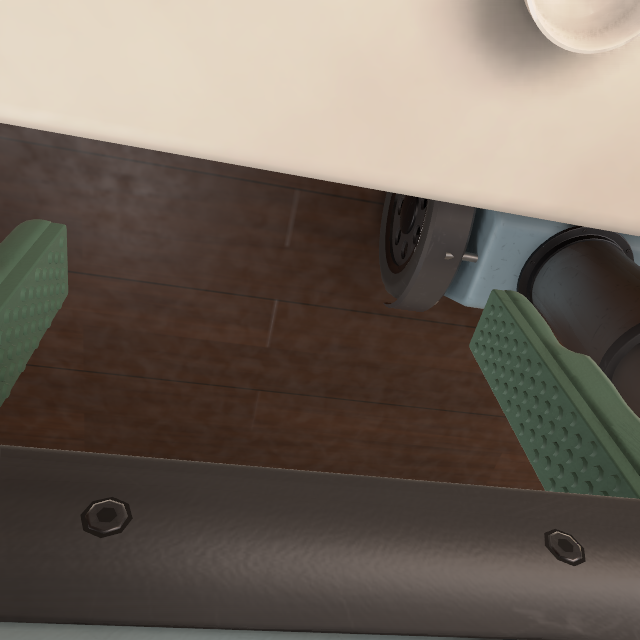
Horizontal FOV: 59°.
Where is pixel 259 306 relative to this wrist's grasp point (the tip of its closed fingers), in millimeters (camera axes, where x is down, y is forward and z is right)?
(-25, 1218, -137)

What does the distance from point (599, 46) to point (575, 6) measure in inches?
1.50

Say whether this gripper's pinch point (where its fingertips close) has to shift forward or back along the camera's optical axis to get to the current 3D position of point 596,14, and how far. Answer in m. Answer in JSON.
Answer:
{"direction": "forward", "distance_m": 0.216}

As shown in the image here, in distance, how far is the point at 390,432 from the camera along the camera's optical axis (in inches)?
64.05

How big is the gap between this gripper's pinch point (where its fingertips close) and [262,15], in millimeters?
286

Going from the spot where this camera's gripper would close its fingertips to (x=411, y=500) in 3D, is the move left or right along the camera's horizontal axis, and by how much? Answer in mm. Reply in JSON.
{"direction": "right", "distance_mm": 20}

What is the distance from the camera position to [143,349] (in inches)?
55.48

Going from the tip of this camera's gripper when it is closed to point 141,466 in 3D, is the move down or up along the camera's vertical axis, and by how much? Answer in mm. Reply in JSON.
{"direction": "down", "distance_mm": 24}

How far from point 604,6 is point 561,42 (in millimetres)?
52

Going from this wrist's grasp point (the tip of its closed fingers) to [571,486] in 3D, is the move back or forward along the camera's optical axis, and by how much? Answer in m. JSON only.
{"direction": "back", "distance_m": 0.041}

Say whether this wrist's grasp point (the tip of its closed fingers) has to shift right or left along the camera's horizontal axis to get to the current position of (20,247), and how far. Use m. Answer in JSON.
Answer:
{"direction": "left", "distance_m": 0.055}

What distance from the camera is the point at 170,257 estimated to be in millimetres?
1284

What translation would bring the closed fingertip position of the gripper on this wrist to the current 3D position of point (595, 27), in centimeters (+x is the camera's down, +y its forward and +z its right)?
(-18.1, 21.5, 18.7)

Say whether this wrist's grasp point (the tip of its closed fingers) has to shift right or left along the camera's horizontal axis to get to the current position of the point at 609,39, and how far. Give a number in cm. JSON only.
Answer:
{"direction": "right", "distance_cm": 19.0}

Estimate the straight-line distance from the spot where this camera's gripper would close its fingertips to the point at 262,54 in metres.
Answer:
0.283

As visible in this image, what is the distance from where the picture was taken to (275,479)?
0.065 metres

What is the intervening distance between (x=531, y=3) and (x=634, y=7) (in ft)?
0.254

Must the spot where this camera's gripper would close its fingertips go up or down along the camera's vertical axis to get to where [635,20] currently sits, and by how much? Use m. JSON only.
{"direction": "up", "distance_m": 0.179}

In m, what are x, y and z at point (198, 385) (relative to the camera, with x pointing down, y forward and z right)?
(0.171, 1.482, -0.317)

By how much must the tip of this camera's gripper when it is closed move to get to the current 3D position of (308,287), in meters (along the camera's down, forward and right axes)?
(-0.070, 1.201, -0.019)
